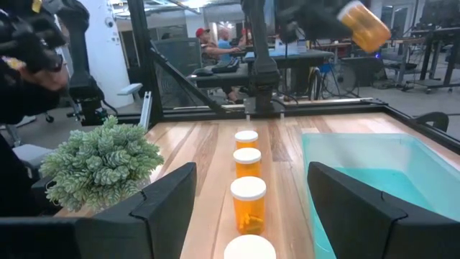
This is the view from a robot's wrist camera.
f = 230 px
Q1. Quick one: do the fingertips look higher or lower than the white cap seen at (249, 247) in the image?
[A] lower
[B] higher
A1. B

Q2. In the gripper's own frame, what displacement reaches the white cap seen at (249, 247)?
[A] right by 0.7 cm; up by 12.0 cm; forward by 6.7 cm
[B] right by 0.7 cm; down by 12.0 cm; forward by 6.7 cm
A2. B

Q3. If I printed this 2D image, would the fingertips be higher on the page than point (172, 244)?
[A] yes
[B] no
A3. A

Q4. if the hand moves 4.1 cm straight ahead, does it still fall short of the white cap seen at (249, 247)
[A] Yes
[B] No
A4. A

